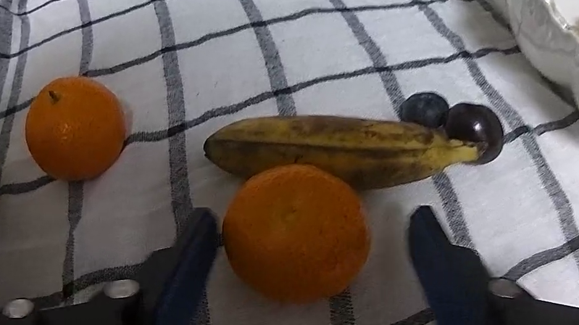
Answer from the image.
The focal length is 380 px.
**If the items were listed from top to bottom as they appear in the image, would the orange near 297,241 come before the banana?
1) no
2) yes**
1

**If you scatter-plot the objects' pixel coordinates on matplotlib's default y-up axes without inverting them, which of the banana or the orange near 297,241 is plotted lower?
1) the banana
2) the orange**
1

